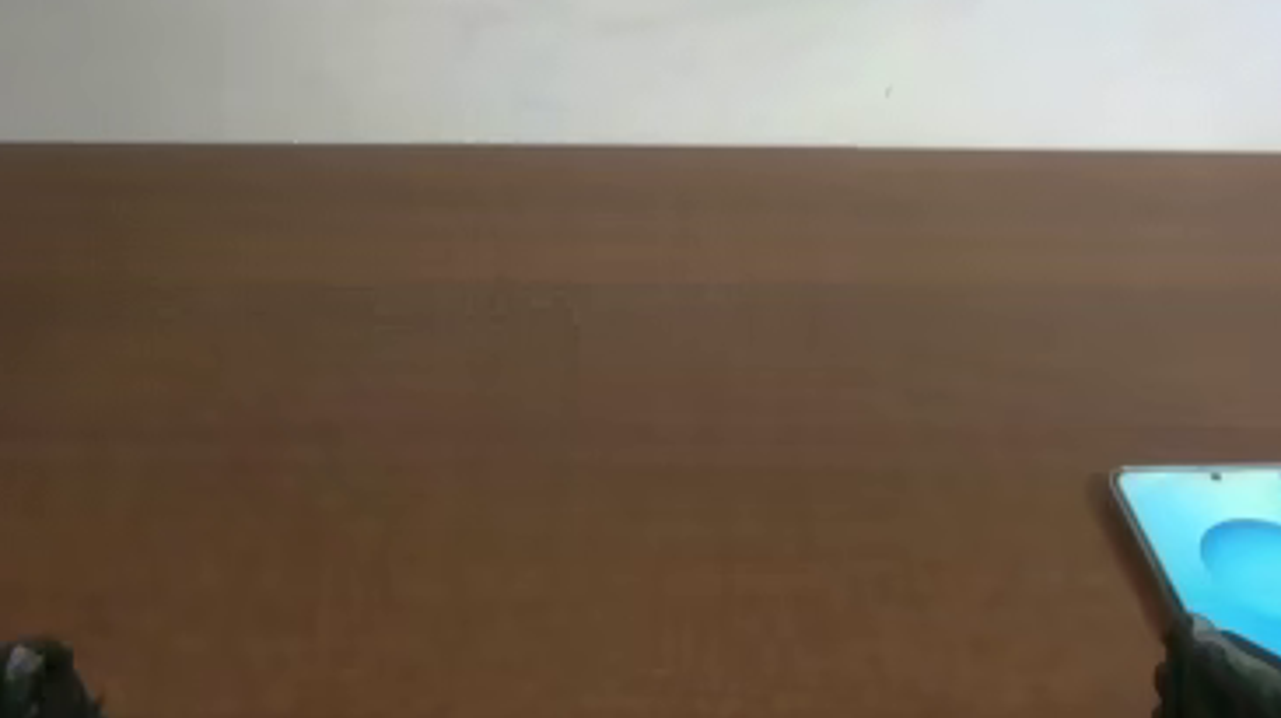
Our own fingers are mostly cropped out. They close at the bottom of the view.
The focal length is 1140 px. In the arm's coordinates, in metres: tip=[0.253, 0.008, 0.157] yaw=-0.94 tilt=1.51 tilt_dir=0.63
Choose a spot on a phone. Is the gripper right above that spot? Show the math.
Phone: at (1268, 558)
Spot straight below the gripper: below the image
Offset right in the image ≈ 0.193 m
Offset up in the image ≈ 0.190 m
Image right, in the arm's axes = (cos(yaw), sin(yaw)) = (cos(-0.94), sin(-0.94)) = (0.590, -0.808)
Image up, in the arm's axes = (-sin(yaw), cos(yaw)) = (0.808, 0.590)
Move = offset right * image right + offset up * image up = 0.193 * (0.590, -0.808) + 0.190 * (0.808, 0.590) = (0.267, -0.044) m
Goal = tip + move = (0.253, 0.008) + (0.267, -0.044) = (0.520, -0.036) m
Length of the move = sqrt(0.267^2 + (-0.044)^2) = 0.271 m
Lined up (within 0.02 m)? 0.271 >= 0.02, so no
